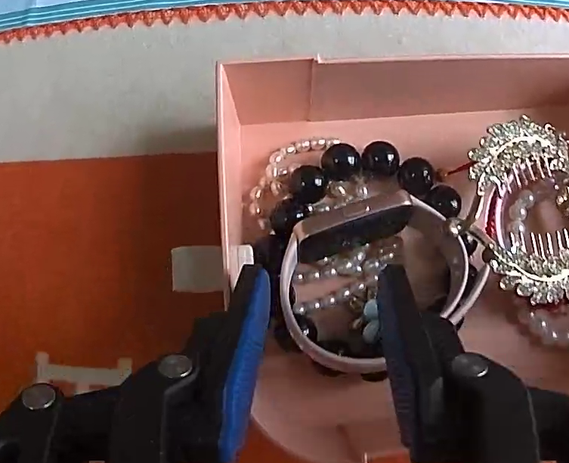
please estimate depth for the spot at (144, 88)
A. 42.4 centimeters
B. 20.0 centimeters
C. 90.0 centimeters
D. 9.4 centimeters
B
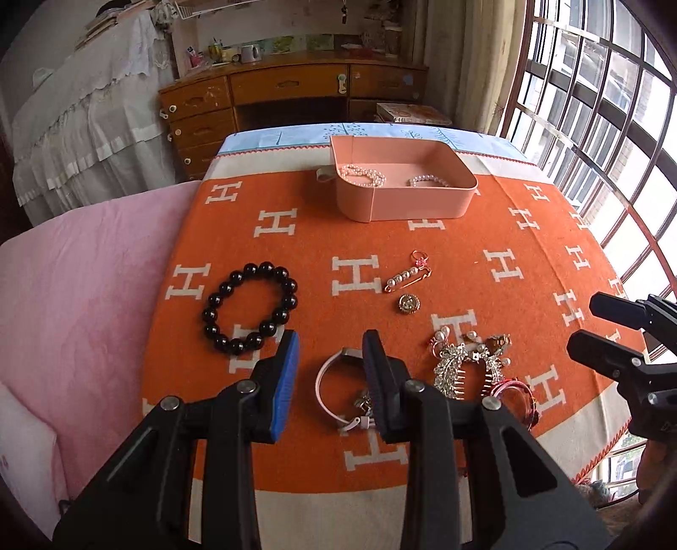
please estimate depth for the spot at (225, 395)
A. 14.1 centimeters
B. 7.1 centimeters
B
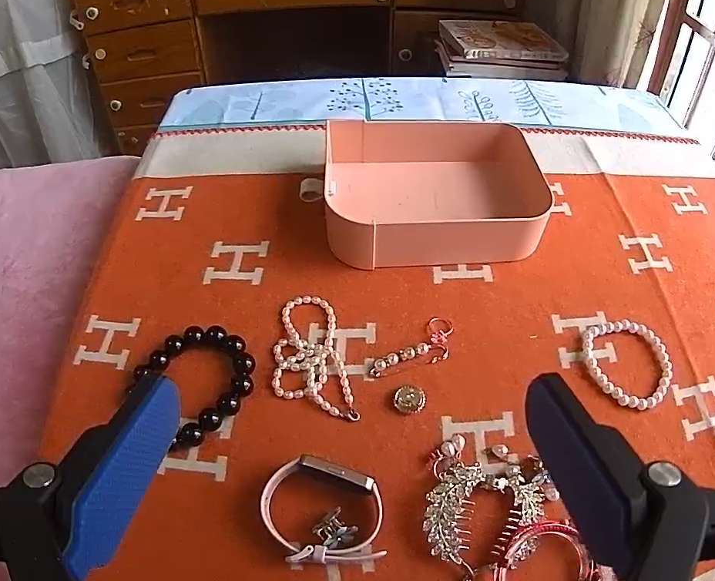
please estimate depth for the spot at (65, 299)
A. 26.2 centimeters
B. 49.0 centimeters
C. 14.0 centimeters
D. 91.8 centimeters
B
